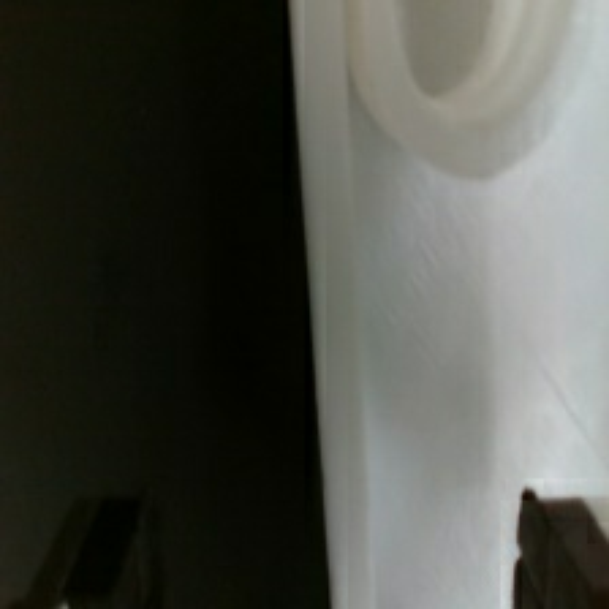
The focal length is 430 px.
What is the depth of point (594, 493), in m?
0.101
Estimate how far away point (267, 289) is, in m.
0.078
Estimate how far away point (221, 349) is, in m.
0.092
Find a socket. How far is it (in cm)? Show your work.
Position in the image: (449, 69)
Edges: (357, 89), (572, 89)
Apparent span = 572 - 357 = 215 px
True span: about 4.4 cm
Depth = focal length * true span / apparent span = 430 * 4.4 / 215 = 8.8 cm
